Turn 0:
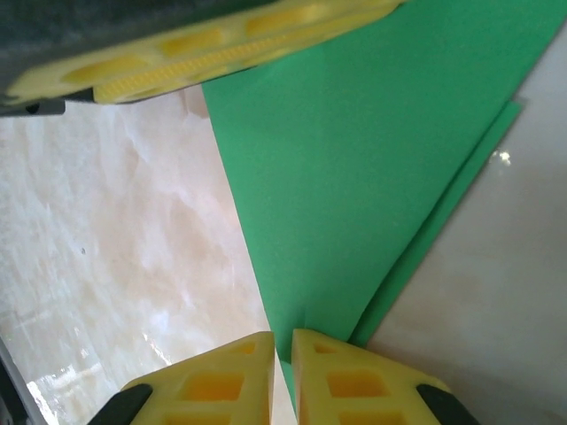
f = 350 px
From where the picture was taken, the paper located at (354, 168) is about seventy-five millimetres away.
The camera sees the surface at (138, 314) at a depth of one hundred forty-six millimetres.
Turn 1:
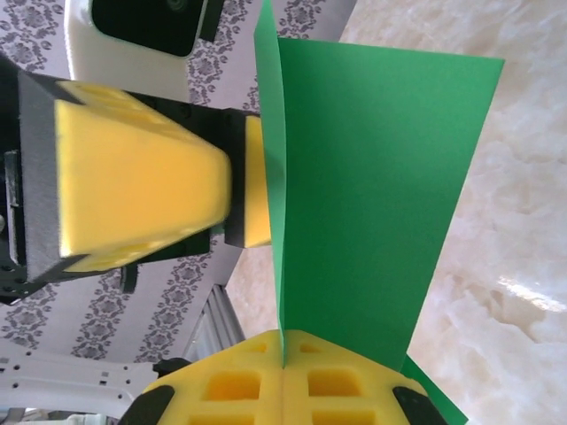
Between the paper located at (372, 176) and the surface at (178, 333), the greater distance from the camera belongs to the surface at (178, 333).
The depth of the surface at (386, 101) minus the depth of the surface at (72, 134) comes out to twenty-eight millimetres.
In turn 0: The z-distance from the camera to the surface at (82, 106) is one hundred fifty-one millimetres.
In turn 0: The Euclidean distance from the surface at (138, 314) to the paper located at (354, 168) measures one hundred seventeen millimetres.
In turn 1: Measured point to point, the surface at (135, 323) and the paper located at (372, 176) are seven hundred seventy-one millimetres apart.
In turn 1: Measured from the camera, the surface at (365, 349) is one hundred seven millimetres away.
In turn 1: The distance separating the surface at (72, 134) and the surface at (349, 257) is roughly seventy-four millimetres.
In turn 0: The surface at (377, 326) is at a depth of seventy-eight millimetres.
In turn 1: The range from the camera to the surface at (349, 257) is one hundred one millimetres.
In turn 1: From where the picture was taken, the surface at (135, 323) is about seven hundred forty-two millimetres away.
